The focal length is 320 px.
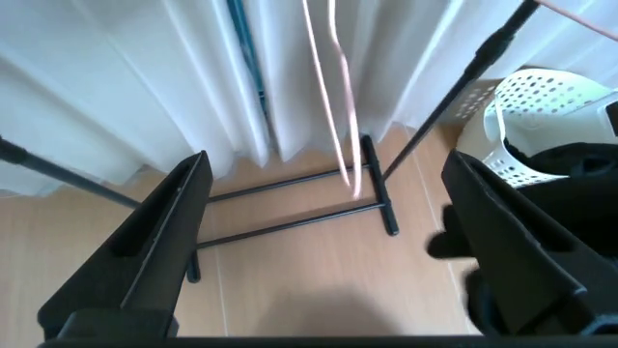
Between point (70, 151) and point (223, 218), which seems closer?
point (70, 151)

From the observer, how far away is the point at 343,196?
4.091 ft

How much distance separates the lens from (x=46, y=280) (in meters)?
1.15

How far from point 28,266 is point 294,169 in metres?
1.05

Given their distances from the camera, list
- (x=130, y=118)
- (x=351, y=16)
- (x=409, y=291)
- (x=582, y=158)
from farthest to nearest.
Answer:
(x=409, y=291) > (x=582, y=158) > (x=130, y=118) > (x=351, y=16)

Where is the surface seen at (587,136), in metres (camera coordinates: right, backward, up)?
(0.970, -1.074, 0.129)

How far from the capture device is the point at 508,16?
71.2 cm

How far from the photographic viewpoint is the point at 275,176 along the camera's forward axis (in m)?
1.27

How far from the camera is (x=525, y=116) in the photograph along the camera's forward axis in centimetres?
125.1

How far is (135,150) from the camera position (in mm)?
983

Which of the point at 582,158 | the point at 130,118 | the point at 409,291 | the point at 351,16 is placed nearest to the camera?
the point at 351,16

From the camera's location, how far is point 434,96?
1.07m

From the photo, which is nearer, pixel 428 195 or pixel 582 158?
pixel 582 158

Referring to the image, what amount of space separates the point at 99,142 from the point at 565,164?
4.731 ft

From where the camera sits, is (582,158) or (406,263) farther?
(406,263)

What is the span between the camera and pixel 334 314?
1.12 meters

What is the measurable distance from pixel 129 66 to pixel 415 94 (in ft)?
2.92

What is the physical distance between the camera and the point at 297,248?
118.8 cm

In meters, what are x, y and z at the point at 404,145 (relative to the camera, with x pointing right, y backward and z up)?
(0.413, -1.318, 0.121)

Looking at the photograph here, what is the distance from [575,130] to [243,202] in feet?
4.07

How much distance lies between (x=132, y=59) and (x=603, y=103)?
4.493ft

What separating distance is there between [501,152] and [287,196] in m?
0.75

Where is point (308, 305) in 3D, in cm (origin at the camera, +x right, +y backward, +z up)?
(1.2, -112.7, -47.0)
